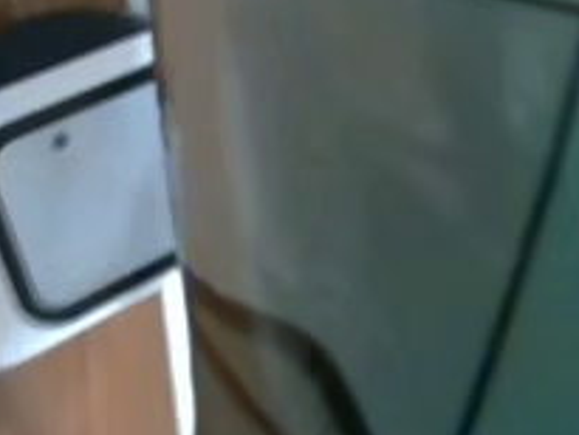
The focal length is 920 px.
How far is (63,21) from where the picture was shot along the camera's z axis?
0.322 metres

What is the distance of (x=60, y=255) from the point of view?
0.286 meters

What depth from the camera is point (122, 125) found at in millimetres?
282

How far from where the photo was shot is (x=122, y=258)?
301 millimetres

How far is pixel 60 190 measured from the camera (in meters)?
0.277

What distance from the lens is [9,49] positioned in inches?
11.87
